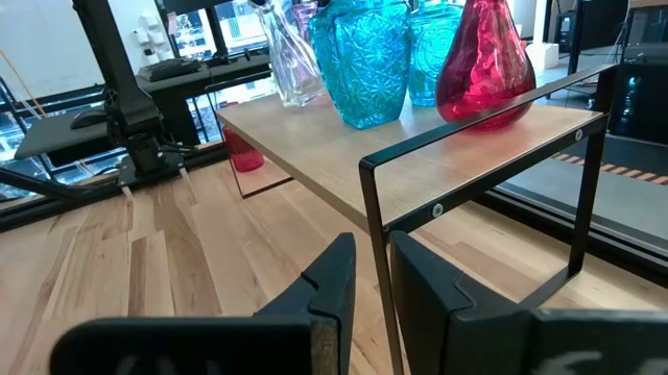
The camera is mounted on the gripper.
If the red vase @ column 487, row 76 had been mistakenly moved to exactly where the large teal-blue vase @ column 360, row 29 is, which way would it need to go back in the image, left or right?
right
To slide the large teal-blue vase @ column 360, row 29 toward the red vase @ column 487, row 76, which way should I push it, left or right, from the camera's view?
right
